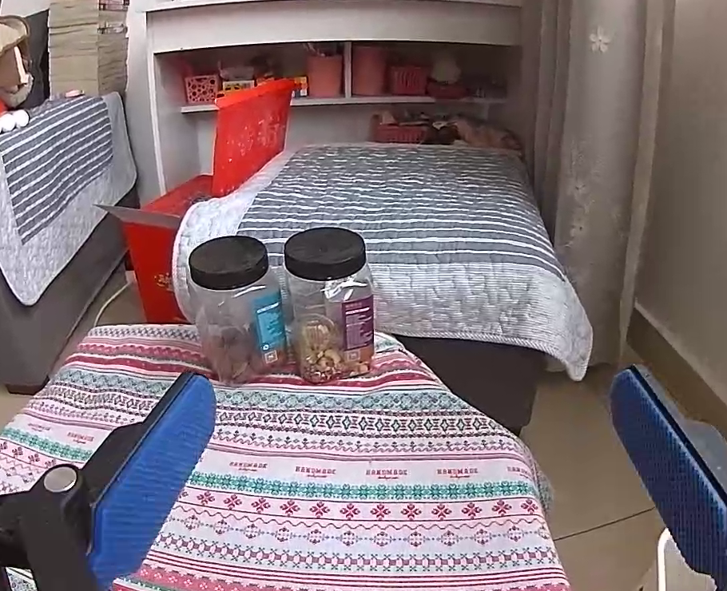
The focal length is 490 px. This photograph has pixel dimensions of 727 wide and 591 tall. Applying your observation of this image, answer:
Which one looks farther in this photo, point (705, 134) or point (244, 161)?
point (244, 161)

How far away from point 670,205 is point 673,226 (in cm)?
4.4

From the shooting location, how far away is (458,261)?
64.8 centimetres

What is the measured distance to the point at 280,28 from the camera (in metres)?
0.97

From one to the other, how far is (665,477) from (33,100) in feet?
4.89

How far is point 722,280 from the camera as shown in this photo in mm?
727

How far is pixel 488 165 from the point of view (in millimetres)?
948

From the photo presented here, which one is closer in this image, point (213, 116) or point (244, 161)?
point (244, 161)

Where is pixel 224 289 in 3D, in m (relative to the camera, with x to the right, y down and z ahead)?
(-0.151, -0.004, 0.522)

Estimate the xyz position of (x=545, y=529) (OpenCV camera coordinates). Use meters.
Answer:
(0.165, 0.228, 0.409)

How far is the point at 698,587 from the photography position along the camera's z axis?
412 mm

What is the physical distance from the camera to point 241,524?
1.393 ft

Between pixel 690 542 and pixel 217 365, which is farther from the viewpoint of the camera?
pixel 217 365

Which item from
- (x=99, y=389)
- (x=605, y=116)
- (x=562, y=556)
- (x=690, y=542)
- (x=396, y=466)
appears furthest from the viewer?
(x=605, y=116)

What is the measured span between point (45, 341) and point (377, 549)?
2.825ft

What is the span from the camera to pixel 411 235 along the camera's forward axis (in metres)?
0.68

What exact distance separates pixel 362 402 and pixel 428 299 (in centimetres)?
17.4

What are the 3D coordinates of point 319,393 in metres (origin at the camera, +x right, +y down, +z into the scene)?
(-0.053, 0.117, 0.580)

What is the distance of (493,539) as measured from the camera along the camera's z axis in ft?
1.32

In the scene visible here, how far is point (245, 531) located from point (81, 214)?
37.37 inches

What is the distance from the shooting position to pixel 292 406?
557mm

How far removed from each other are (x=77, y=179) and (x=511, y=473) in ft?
3.62

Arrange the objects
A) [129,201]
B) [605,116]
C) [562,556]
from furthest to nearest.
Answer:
[129,201] → [605,116] → [562,556]
